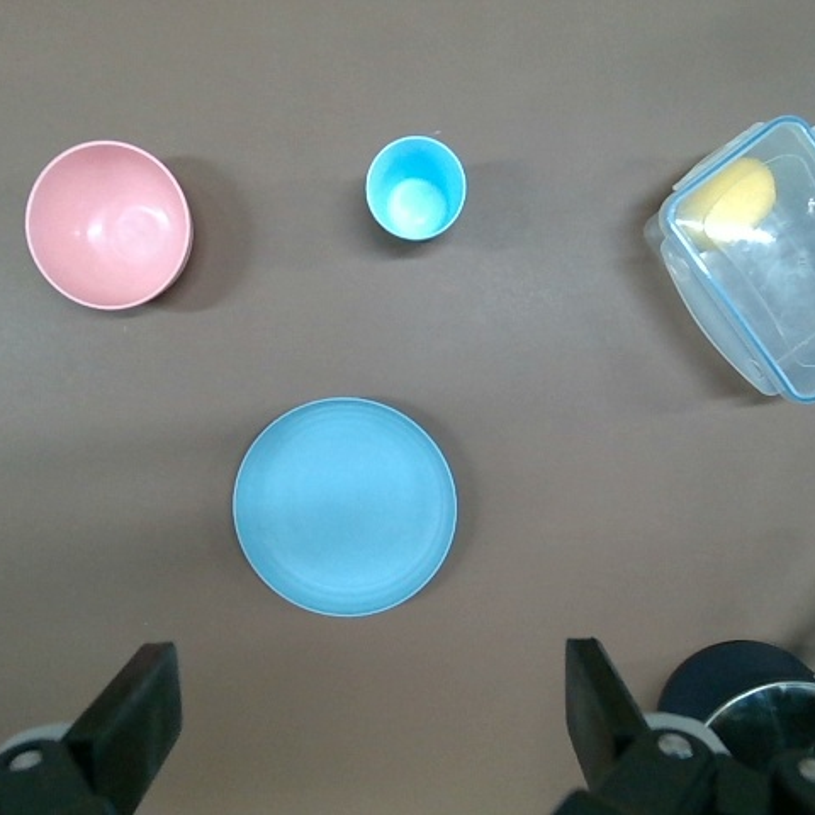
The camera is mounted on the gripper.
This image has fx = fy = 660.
7 inches forward along the gripper axis — would that still leave it short of the blue plate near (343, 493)? (Y/N)
Y
Tell me the sideways distance I'd have to cover to line up with the blue plate.
left by 2.1 inches
